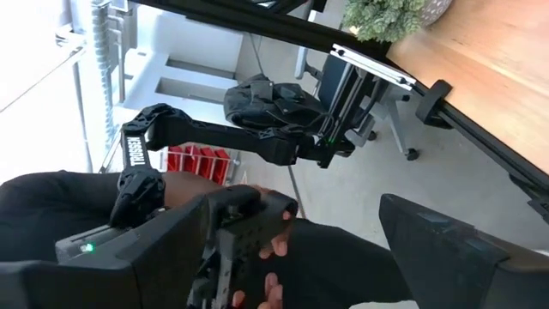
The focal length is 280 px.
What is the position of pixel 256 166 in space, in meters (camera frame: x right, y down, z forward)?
(-0.256, 0.164, 4.534)

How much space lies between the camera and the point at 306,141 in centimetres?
64.3

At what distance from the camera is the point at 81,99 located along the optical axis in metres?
4.321

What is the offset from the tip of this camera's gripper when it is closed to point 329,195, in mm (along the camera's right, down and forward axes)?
(448, 290, 2128)

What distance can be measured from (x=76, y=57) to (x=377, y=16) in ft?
15.153

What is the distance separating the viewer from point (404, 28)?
1.252 feet

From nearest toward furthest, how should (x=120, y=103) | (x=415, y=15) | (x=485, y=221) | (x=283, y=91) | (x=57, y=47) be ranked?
(x=415, y=15) → (x=485, y=221) → (x=283, y=91) → (x=57, y=47) → (x=120, y=103)

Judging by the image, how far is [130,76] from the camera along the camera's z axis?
5383mm

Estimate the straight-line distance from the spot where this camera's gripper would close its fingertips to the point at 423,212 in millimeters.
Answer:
43

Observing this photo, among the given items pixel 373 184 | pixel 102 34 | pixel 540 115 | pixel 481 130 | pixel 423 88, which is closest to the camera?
pixel 540 115

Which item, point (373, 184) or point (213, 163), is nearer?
point (373, 184)

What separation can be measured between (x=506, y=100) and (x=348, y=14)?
23.4 cm

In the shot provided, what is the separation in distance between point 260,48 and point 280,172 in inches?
106.71

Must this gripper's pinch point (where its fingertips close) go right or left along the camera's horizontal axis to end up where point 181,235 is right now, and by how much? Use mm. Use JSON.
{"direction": "left", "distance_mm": 37}

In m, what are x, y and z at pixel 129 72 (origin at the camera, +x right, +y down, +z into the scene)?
(-2.800, -1.643, 5.397)

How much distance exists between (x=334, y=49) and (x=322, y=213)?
1.966m

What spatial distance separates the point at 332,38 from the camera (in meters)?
0.485

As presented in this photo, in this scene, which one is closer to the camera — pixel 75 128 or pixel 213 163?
pixel 75 128

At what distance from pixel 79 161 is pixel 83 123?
0.642 metres

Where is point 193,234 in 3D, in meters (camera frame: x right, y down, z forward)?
(-0.025, 0.025, 0.089)

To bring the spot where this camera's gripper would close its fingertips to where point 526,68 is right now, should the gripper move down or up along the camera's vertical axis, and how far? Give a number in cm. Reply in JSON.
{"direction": "up", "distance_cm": 11.2}

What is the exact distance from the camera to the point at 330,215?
218.0cm

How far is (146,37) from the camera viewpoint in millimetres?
5346

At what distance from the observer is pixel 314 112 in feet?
3.943

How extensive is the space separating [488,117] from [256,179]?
13.889ft

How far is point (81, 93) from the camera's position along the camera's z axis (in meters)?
4.331

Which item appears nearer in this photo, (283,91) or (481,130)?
(481,130)
